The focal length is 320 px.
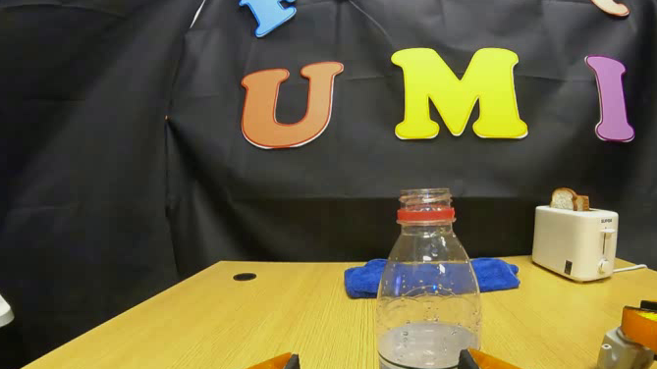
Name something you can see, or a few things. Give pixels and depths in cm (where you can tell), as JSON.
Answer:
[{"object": "wooden table", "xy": [178, 342], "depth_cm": 31.7}, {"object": "clear water bottle", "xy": [425, 333]}, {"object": "teapot", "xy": [620, 357], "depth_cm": 13.3}]

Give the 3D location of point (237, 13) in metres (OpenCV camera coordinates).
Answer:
(-0.350, -0.696, 0.914)

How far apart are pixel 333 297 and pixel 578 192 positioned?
0.653 m

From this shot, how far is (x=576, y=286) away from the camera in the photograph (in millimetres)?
405

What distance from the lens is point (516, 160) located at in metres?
0.648

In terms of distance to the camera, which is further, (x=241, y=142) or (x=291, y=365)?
(x=241, y=142)

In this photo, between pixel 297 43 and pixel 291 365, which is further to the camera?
pixel 297 43

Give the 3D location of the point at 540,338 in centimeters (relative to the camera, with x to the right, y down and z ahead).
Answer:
(25.5, 20.8, 26.9)

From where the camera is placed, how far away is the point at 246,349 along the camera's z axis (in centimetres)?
31.1

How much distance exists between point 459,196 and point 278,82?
59.1 centimetres

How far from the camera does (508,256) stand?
0.661 m

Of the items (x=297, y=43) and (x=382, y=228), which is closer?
(x=382, y=228)

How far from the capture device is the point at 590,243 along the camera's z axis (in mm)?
407

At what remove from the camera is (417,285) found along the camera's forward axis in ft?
0.448

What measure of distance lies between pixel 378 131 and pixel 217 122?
1.474 ft

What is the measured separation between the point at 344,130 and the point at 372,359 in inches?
23.55

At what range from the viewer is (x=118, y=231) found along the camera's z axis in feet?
2.207

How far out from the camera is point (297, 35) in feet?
2.787
